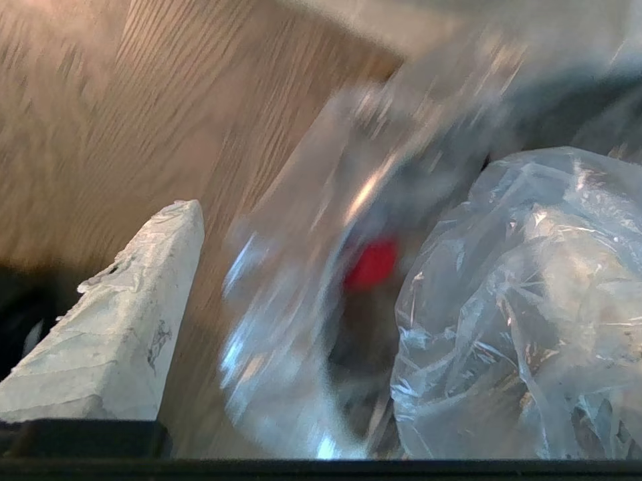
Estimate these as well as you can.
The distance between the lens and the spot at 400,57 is 16.1 inches.
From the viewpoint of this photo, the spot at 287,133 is 17.5 inches away.
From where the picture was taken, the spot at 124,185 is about 19.0 inches away.
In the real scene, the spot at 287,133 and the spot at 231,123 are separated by 2.4 inches, point to point.
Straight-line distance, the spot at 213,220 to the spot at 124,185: 4.2 inches.
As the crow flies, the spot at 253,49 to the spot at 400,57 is 5.6 inches.
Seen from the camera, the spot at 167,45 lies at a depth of 16.9 inches.
